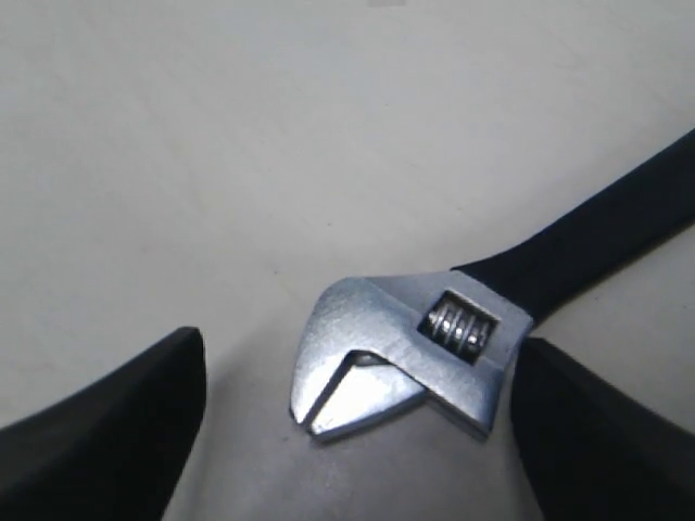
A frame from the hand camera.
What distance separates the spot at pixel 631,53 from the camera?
19.2 cm
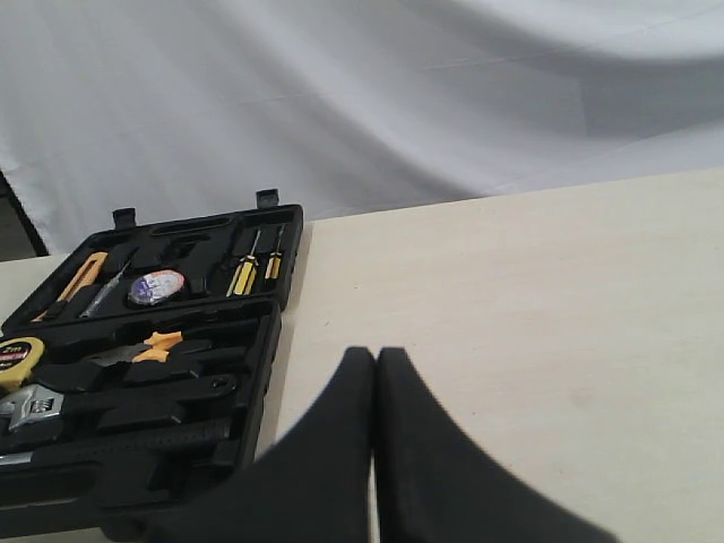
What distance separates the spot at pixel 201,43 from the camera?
92.0 cm
